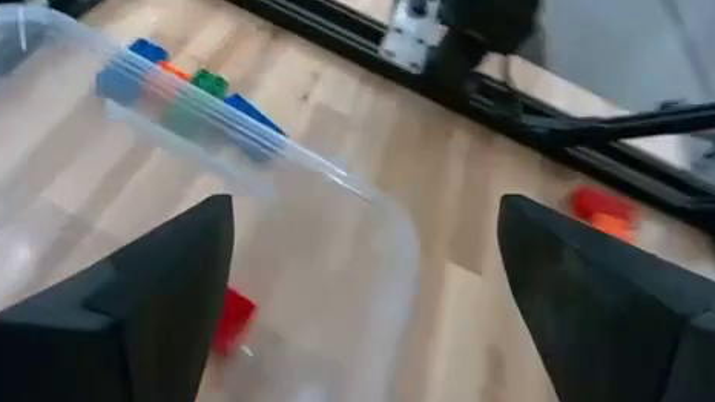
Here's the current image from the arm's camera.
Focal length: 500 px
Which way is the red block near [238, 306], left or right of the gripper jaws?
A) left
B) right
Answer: A
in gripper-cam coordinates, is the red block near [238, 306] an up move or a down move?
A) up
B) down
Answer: B
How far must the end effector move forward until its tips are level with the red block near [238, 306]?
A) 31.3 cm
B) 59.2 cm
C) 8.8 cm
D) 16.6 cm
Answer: D
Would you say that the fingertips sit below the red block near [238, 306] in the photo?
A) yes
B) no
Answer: B
